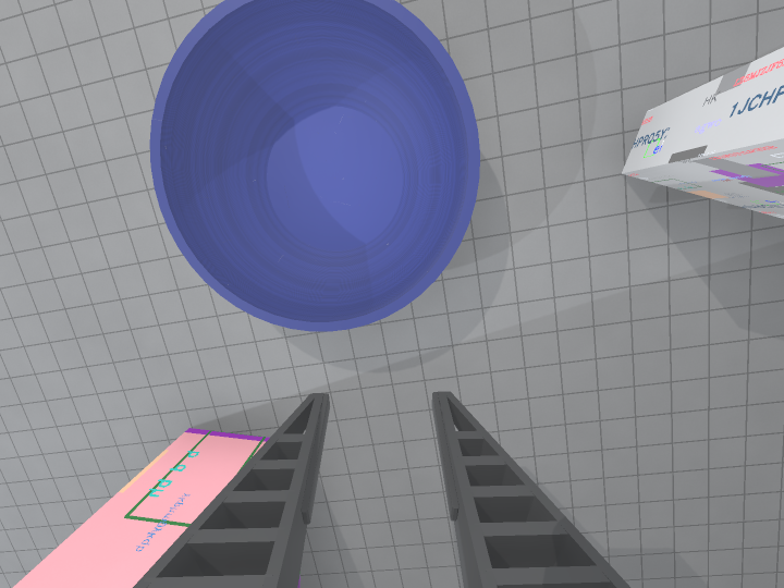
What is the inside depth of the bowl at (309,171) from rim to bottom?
about 0.042m
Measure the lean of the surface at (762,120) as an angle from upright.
about 0 deg
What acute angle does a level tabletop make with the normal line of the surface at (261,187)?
about 53 deg
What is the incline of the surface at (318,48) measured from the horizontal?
about 51 deg
